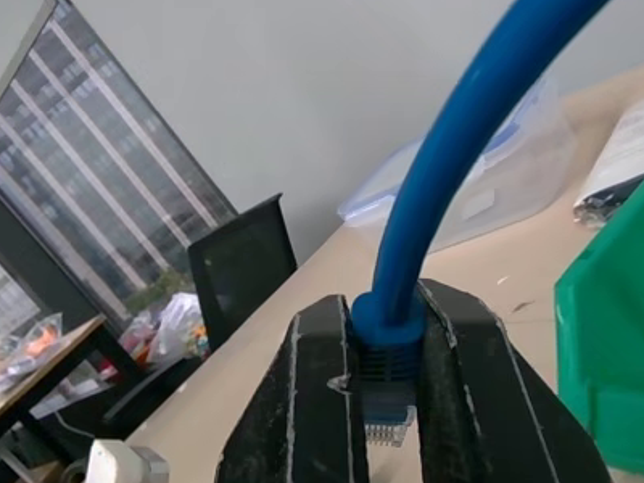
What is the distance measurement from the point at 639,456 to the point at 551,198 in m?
0.303

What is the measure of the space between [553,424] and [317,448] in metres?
0.024

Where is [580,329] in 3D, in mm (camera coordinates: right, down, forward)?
(94, 32, 233)

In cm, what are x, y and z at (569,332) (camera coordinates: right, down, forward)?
(9.1, 3.3, 23.4)

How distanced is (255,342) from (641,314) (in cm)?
48.7

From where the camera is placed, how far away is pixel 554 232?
45.3cm

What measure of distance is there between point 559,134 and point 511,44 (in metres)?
0.482

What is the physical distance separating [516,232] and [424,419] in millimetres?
433

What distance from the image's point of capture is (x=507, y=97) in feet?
0.202

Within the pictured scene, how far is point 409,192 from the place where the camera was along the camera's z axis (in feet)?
0.228

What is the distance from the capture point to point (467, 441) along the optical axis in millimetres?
63

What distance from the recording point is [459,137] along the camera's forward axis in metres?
0.064

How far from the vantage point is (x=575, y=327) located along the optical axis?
23.3 centimetres

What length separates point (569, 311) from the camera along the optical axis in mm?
236

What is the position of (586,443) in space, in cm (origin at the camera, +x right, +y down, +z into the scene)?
(2.7, 2.0, 6.4)

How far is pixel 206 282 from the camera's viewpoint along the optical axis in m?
1.158

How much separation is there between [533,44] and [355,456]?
0.042m

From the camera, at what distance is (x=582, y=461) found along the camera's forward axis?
6.3 cm
